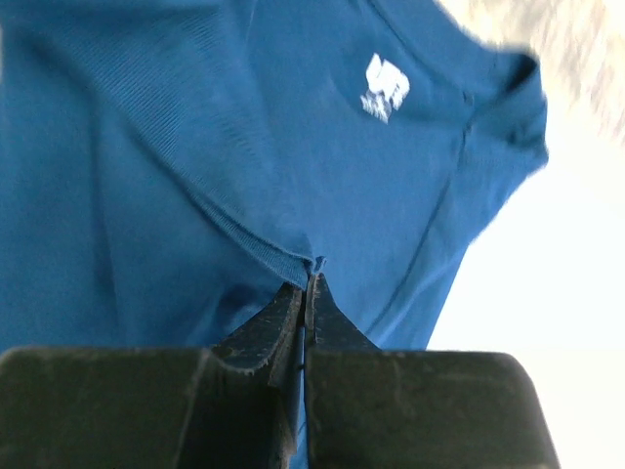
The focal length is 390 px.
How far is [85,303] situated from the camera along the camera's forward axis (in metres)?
0.130

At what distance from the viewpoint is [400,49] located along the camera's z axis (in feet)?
0.545

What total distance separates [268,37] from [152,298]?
0.332 feet

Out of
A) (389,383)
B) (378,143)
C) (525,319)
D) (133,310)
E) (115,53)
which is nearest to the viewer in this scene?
(389,383)

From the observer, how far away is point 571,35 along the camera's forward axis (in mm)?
234

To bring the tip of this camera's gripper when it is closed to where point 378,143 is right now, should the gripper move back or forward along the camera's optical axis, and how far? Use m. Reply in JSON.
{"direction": "forward", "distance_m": 0.025}

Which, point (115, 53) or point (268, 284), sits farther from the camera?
point (268, 284)

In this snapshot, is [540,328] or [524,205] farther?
[540,328]

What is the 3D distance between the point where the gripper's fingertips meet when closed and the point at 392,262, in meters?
0.065

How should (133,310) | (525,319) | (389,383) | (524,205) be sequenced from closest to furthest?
(389,383) < (133,310) < (524,205) < (525,319)

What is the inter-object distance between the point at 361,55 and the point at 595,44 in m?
0.195

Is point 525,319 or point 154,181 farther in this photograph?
point 525,319

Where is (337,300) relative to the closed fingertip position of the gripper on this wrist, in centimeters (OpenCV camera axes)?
(1.4, 1.5, 4.1)

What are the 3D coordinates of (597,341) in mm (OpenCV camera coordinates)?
(279, 110, 382)

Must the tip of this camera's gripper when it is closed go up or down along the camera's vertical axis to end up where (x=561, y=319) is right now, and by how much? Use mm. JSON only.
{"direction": "down", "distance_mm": 68}

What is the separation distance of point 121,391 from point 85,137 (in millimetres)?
107

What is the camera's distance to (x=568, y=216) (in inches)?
12.23

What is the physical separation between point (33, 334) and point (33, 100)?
0.246ft

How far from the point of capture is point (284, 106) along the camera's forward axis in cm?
14.5

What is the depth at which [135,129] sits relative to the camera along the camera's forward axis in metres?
0.115

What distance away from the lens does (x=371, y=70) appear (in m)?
0.162

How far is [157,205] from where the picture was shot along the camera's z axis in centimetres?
12.6

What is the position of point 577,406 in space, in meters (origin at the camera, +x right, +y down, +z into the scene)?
(0.257, 0.174, 0.380)

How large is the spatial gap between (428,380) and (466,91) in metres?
0.197

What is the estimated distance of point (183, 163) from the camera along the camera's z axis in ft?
0.400

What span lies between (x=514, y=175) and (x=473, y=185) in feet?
0.097

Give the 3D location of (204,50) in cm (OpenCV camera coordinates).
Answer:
(-3.6, -5.6, 11.8)
